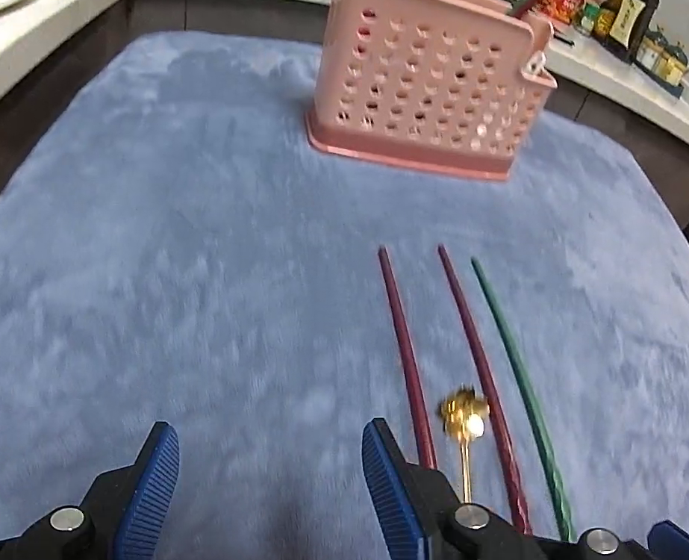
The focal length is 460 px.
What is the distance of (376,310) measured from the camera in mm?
263

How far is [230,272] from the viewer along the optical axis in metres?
0.254

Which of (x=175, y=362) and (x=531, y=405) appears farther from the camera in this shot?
(x=531, y=405)

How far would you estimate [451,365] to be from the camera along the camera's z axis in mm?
251

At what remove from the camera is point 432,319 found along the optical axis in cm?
26.9

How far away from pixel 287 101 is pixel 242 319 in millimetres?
240

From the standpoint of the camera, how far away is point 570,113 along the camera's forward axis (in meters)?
0.758

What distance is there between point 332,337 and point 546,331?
15.0 centimetres

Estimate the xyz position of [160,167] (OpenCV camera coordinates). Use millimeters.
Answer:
(-127, -81, 299)

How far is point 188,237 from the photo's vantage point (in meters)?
0.264

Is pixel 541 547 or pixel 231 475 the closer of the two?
pixel 541 547

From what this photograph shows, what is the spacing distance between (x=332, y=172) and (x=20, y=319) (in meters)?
0.235

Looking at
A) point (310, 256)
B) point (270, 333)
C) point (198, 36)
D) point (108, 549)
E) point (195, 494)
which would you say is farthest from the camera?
point (198, 36)

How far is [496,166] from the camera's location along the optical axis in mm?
386

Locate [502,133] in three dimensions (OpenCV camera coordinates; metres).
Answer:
(0.135, -0.122, 0.356)

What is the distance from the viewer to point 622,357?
0.968ft

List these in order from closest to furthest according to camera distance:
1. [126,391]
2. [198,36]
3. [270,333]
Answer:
[126,391] < [270,333] < [198,36]

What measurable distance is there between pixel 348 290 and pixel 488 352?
3.63 inches

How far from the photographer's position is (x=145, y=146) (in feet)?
1.016

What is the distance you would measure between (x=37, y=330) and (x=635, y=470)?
36.7 centimetres

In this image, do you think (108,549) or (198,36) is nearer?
(108,549)

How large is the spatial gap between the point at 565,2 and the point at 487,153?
0.942 metres

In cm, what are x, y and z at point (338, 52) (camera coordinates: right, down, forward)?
(0.1, -15.8, 29.4)
